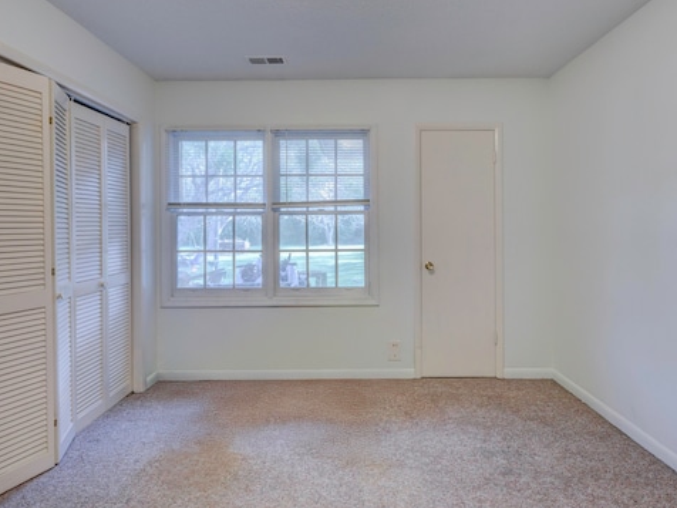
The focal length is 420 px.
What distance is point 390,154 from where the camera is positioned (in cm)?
336

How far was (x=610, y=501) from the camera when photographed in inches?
72.5

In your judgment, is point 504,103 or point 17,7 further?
point 504,103

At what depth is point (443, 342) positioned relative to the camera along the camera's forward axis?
3401 mm

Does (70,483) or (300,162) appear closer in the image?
(70,483)

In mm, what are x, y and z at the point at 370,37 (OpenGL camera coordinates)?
(206, 1365, -2579)

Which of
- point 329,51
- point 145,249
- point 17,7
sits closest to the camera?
point 17,7

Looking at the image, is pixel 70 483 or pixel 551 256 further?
pixel 551 256

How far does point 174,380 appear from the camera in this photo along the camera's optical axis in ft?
11.4

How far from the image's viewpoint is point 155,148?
3.42 m

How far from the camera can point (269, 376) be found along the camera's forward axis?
347 cm

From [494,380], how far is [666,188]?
74.7 inches

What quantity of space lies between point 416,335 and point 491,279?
2.51 feet

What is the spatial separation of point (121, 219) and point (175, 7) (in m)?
1.53

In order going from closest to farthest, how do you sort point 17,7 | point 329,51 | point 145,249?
point 17,7 → point 329,51 → point 145,249

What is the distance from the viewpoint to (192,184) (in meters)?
3.47

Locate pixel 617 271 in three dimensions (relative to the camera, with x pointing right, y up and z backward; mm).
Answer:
(1728, -104, -2487)

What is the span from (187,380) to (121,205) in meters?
1.47

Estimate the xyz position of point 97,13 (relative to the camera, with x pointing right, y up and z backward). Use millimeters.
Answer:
(-1352, 1355, -2375)

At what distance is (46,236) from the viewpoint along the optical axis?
220 cm

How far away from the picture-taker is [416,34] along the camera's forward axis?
2528 millimetres

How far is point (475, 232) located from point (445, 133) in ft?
2.79

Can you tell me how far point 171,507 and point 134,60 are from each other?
2828 mm
